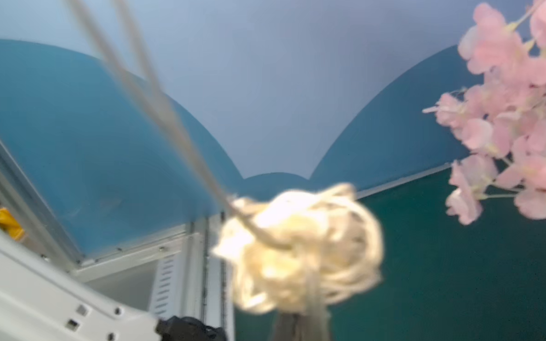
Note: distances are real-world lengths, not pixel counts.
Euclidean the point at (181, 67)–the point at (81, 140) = 21.0 cm
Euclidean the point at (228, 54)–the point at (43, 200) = 41.2 cm
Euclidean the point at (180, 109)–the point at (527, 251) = 57.2 cm
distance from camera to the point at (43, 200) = 58.0 cm
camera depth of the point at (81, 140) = 53.6 cm
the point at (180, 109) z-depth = 52.1 cm
